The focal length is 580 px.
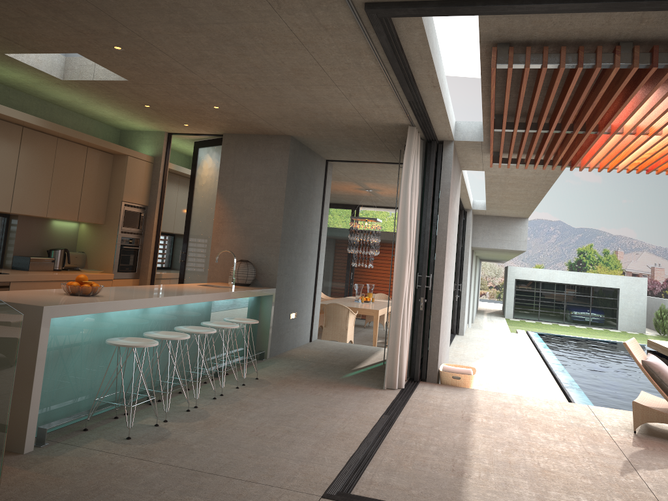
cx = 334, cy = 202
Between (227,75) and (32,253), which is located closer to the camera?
(227,75)

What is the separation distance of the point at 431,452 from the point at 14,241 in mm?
5249

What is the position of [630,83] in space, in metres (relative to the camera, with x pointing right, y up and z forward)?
(2.22, 0.89, 4.31)

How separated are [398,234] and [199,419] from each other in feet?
9.65

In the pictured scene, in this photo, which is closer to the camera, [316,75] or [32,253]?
[316,75]

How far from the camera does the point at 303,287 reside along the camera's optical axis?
8705 millimetres

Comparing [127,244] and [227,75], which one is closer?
[227,75]

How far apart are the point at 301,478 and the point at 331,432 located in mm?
1006

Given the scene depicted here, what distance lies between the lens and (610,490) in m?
3.88

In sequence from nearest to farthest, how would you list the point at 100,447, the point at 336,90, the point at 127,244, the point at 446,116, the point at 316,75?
the point at 100,447
the point at 316,75
the point at 336,90
the point at 446,116
the point at 127,244

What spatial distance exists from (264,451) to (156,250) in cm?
482

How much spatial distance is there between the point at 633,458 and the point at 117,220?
6.33 m

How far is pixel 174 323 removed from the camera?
5.48 metres

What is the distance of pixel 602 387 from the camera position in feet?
30.7

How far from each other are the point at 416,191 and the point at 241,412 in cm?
323

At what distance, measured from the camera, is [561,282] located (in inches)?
1193

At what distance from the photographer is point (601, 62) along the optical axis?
378 cm

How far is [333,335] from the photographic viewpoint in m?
10.3

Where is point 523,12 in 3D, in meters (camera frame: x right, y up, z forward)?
(1.12, 1.12, 3.41)

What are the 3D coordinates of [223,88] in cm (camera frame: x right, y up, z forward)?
(-111, 114, 578)

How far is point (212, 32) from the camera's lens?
14.1 feet

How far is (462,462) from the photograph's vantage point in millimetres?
4161

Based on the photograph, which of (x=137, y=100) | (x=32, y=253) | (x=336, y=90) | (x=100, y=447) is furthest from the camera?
(x=32, y=253)
